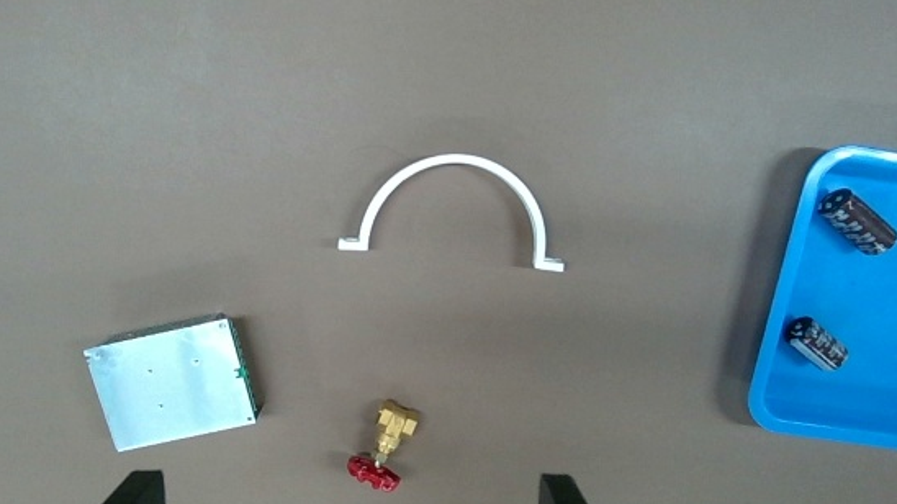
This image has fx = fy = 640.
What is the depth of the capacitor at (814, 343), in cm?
55.1
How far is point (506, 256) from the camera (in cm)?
57.5
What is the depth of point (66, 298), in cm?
57.3
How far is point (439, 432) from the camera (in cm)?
60.5
